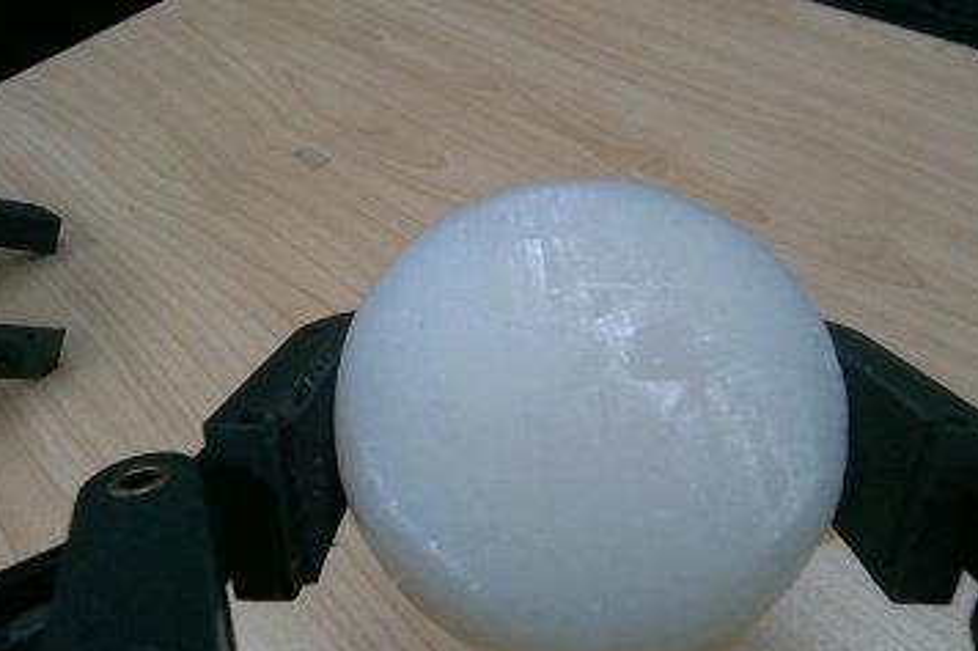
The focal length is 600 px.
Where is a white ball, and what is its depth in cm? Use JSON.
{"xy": [592, 391], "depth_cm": 6.9}
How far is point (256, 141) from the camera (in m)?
0.326
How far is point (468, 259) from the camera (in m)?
0.078
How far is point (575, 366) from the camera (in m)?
0.070
